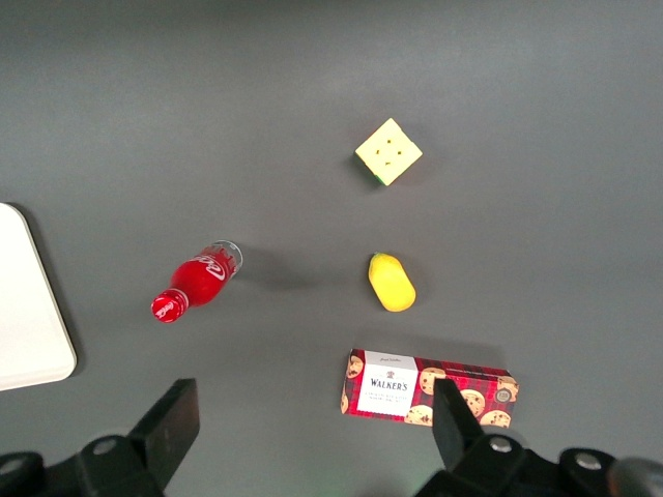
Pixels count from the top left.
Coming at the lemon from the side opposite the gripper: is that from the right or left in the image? right
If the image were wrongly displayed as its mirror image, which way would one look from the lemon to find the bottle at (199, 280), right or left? right
